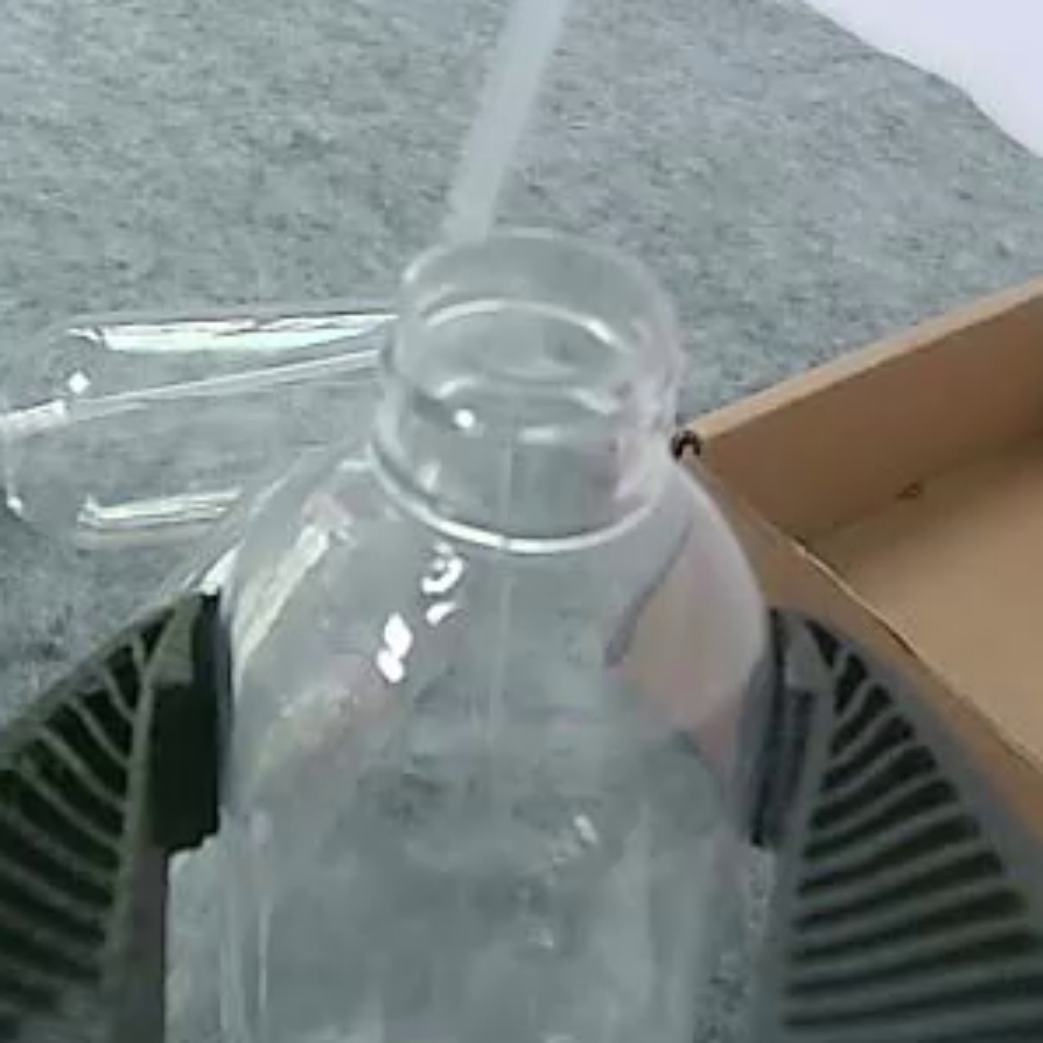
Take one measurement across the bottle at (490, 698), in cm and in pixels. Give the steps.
Real size: about 4.2 cm
Edge pixels: (229, 698), (764, 698)
Size in pixels = 764 - 229 = 535 px
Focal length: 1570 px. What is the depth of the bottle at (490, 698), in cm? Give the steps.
Distance = focal length * real size / size in pixels = 1570 * 4.2 / 535 = 12.3 cm
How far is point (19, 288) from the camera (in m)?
0.340
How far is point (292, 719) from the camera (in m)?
0.119
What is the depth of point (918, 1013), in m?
0.088
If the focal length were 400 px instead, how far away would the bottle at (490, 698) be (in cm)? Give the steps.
Distance = focal length * real size / size in pixels = 400 * 4.2 / 535 = 3.1 cm
